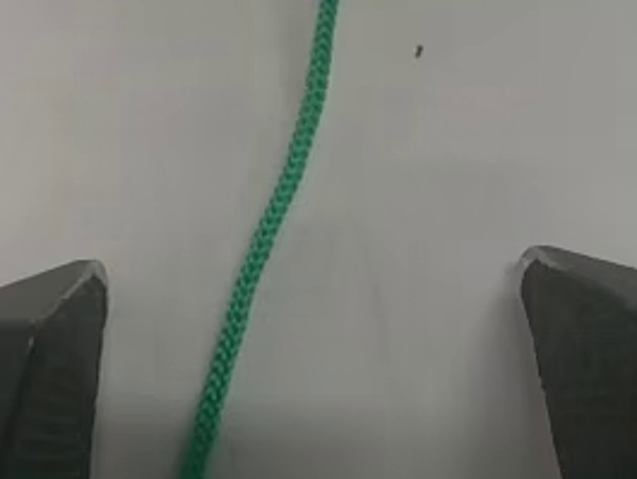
1. Distance of the surface at (x=13, y=304) from the lens?
roughly 7.7 cm
2. Please compute the straight-line distance between the surface at (x=70, y=323) and the surface at (x=371, y=463).
roughly 3.5 cm
3. Tell me the distance from the viewpoint to the surface at (x=246, y=330).
roughly 9.9 cm
4. distance camera the surface at (x=337, y=174)
roughly 10.6 cm
5. Report the depth value at the surface at (x=623, y=468).
roughly 7.8 cm
6. Tell me the distance between the camera and the surface at (x=371, y=463).
roughly 9.6 cm
7. Compute the depth of the surface at (x=611, y=434) in camera coordinates.
roughly 8.0 cm
